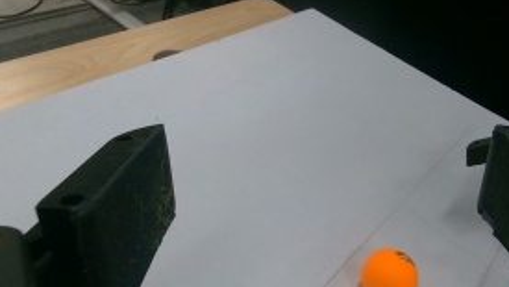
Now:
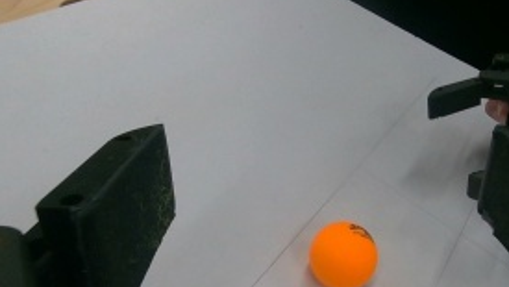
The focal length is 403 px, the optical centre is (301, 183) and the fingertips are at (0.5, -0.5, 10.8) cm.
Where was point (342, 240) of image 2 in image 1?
[389, 264]
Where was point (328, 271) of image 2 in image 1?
out of view
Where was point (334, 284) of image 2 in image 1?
out of view
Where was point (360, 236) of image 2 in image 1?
[404, 261]
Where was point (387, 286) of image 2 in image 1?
out of view
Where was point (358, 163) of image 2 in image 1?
[401, 201]
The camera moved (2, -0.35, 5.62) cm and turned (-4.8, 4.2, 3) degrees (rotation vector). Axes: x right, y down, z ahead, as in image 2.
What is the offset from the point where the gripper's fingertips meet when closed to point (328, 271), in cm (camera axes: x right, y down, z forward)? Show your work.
In image 1: out of view, so can't triangulate
Estimated depth ≈ 22.3 cm
Right of the camera = (x - centre x) * depth / focal length = (328 - 301) * 22.3 / 403 = 1.5 cm
Down from the camera = (y - centre y) * depth / focal length = (271 - 183) * 22.3 / 403 = 4.9 cm
Offset = (right, down, depth) - fingertips = (1.5, 4.9, 22.3) - (0.5, -0.5, 10.8) = (1.0, 5.4, 11.5) cm
Between the fingers? no
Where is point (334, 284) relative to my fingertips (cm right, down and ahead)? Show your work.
In image 1: out of view, so can't triangulate
Estimated depth ≈ 22.6 cm
Right of the camera = (x - centre x) * depth / focal length = (334 - 301) * 22.6 / 403 = 1.9 cm
Down from the camera = (y - centre y) * depth / focal length = (284 - 183) * 22.6 / 403 = 5.7 cm
Offset = (right, down, depth) - fingertips = (1.9, 5.7, 22.6) - (0.5, -0.5, 10.8) = (1.4, 6.2, 11.8) cm
Between the fingers? no
